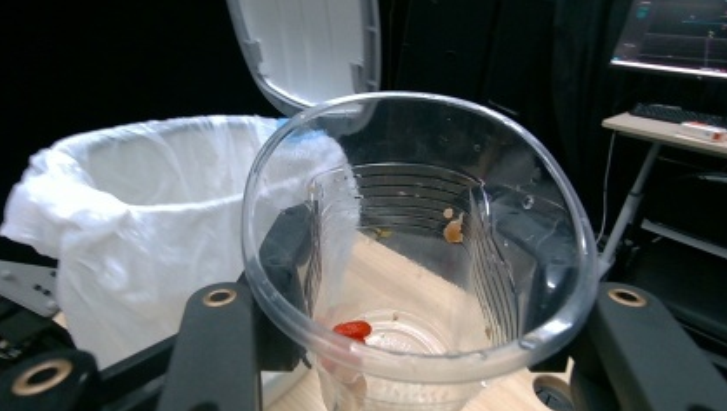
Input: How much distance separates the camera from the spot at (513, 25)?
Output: 160.3cm
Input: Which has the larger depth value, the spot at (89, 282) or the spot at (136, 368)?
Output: the spot at (89, 282)
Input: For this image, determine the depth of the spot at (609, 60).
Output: 174.1cm
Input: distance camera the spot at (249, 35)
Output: 38.6cm
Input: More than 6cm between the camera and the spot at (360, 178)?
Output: yep
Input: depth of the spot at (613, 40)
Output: 171.5cm
